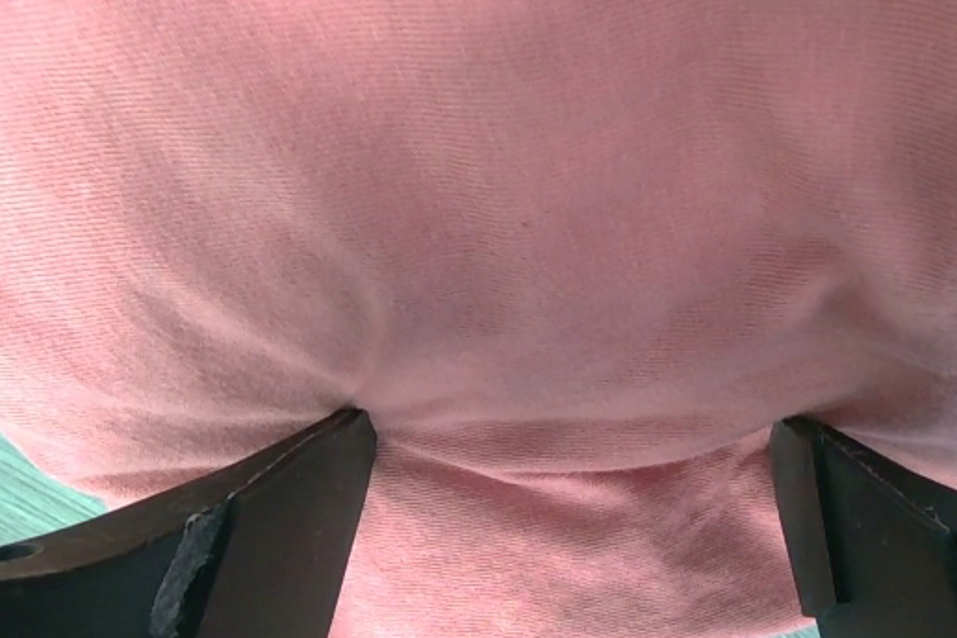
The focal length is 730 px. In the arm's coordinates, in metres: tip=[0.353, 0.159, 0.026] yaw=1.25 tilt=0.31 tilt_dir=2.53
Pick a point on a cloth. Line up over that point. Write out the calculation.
Cloth: pixel (588, 190)
Where the gripper would land: (567, 430)
Offset right in the image ≈ 0.001 m
Offset up in the image ≈ 0.059 m
Image right, in the arm's axes = (cos(yaw), sin(yaw)) = (cos(1.25), sin(1.25)) = (0.315, 0.949)
Image up, in the arm's axes = (-sin(yaw), cos(yaw)) = (-0.949, 0.315)
Move = offset right * image right + offset up * image up = 0.001 * (0.315, 0.949) + 0.059 * (-0.949, 0.315) = (-0.056, 0.020) m
Goal = tip + move = (0.353, 0.159) + (-0.056, 0.020) = (0.297, 0.179) m
Distance to move = sqrt((-0.056)^2 + 0.020^2) = 0.059 m
Already lined up (within 0.02 m)? 0.059 >= 0.02, so no
